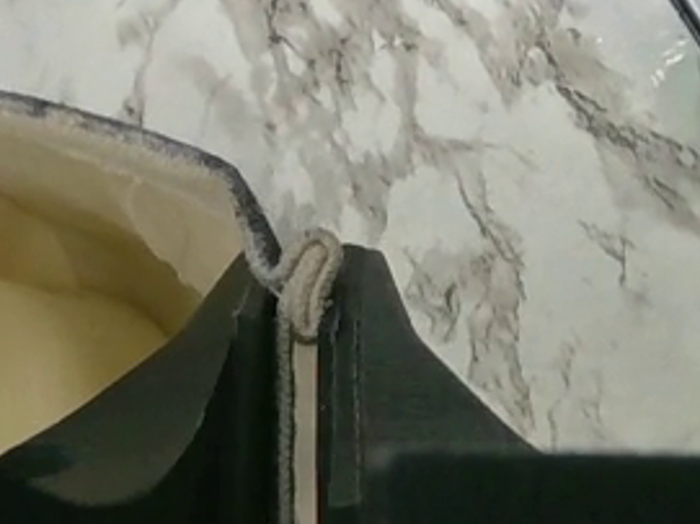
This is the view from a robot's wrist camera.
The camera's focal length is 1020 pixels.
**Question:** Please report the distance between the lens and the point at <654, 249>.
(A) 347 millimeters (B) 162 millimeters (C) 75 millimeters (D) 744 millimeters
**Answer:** (A) 347 millimeters

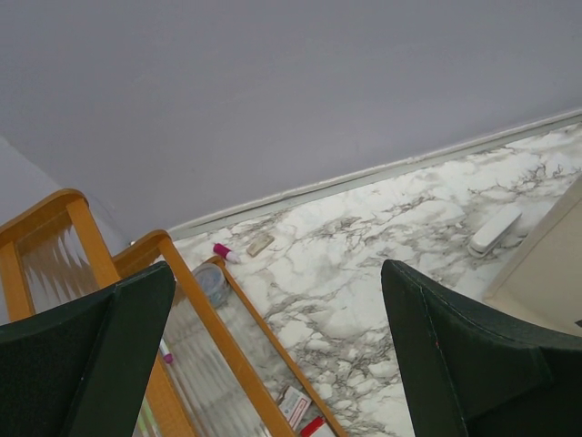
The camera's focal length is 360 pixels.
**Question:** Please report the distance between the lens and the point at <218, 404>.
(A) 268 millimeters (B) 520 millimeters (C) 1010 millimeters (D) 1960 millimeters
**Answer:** (B) 520 millimeters

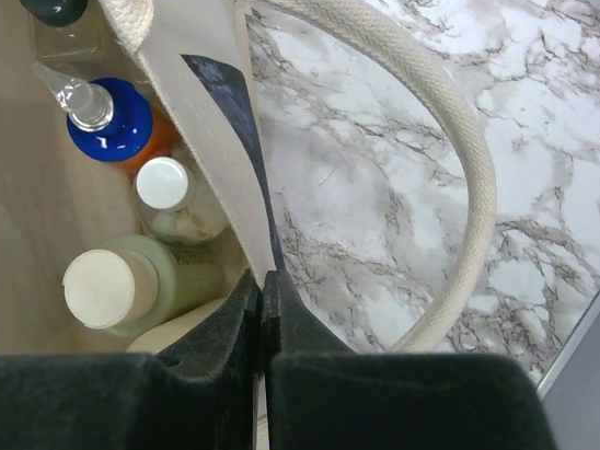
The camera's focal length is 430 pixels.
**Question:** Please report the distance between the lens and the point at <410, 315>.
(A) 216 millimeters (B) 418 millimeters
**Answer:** (B) 418 millimeters

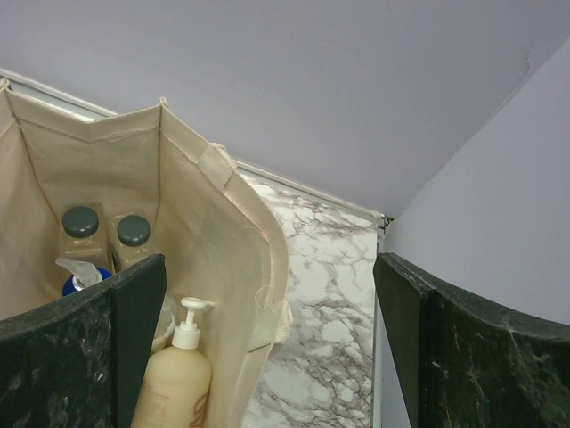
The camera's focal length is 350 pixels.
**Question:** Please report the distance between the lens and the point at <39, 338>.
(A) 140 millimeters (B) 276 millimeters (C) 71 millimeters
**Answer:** (C) 71 millimeters

